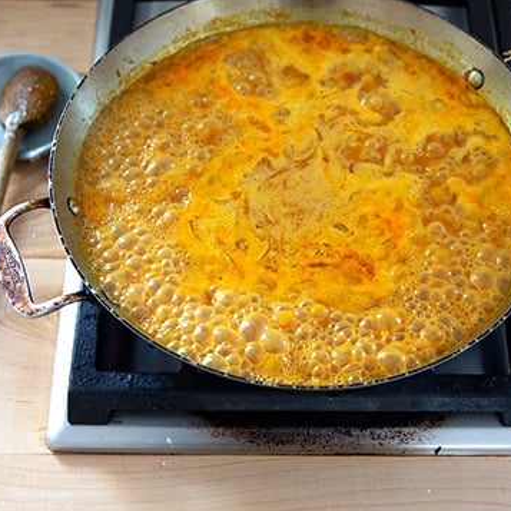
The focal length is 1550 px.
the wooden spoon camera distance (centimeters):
113.6
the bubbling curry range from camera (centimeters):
106.9
